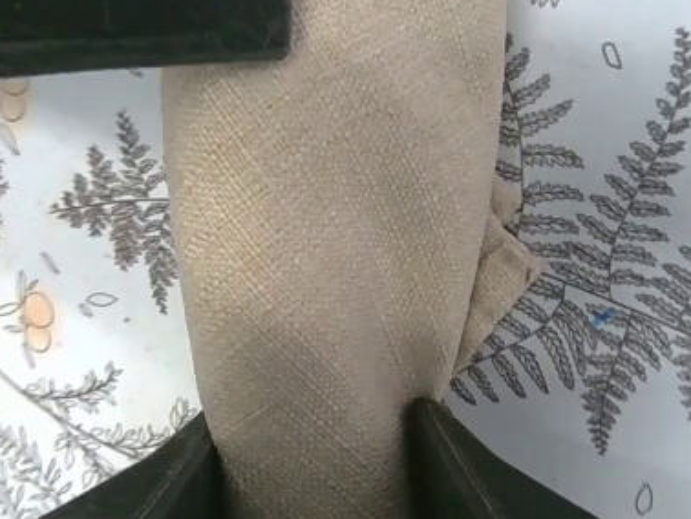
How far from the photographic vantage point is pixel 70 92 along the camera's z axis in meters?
0.176

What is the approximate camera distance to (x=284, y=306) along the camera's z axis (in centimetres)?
11.3

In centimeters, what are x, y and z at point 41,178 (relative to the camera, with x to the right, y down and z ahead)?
(-7.7, -2.0, 18.3)

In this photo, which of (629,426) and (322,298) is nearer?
(322,298)

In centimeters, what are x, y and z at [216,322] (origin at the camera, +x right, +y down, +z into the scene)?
(-2.1, 1.0, 11.7)

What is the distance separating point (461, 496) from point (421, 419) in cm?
3.6

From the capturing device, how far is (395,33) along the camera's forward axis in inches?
4.37

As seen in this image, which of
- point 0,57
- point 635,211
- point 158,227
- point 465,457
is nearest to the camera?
point 0,57

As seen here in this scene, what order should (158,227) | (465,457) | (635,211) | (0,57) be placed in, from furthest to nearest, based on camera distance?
(158,227), (635,211), (465,457), (0,57)

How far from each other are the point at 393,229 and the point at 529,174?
0.036 meters

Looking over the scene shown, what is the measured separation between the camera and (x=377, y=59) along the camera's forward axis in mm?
110

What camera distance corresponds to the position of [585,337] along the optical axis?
0.456 ft

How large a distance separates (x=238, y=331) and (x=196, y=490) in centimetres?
2.6

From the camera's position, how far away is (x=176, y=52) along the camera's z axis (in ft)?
0.299

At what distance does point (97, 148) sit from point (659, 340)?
132 millimetres

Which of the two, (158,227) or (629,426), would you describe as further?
(158,227)

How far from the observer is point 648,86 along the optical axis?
13.1cm

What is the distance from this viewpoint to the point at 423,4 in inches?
4.42

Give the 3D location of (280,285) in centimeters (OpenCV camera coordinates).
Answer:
(-1.0, 0.4, 11.3)

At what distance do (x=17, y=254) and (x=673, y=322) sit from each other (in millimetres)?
158

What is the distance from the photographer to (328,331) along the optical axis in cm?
11.6

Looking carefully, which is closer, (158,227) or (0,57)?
(0,57)

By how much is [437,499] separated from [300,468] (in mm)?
24
